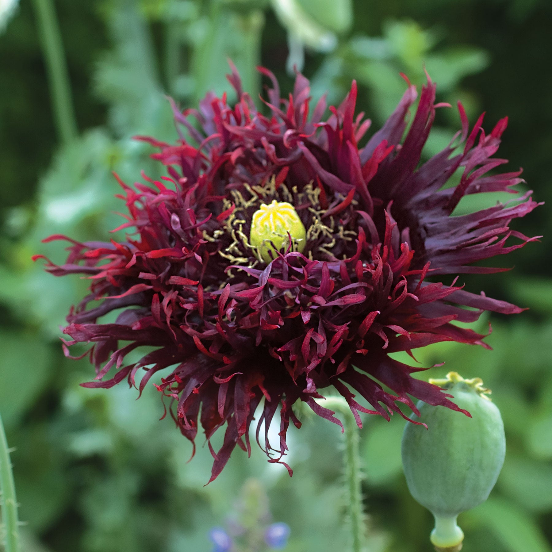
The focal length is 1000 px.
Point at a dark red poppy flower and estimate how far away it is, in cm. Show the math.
Pixel: (293, 262)
Edges: (66, 343), (518, 180)
Size in pixels = sqrt((518 - 66)^2 + (343 - 180)^2) = 480 px
Actual size ≈ 10.2 cm
Distance from the camera = focal length * actual size / size in pixels = 1000 * 10.2 / 480 = 21.2 cm
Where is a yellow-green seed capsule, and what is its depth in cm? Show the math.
Pixel: (276, 229)
Edges: (258, 249), (295, 210)
Size in pixels = sqrt((295 - 258)^2 + (249 - 210)^2) = 54 px
Actual size ≈ 1.2 cm
Distance from the camera = focal length * actual size / size in pixels = 1000 * 1.2 / 54 = 22.2 cm
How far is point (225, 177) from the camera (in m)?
0.232
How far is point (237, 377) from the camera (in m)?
0.202
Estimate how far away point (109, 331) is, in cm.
20.6
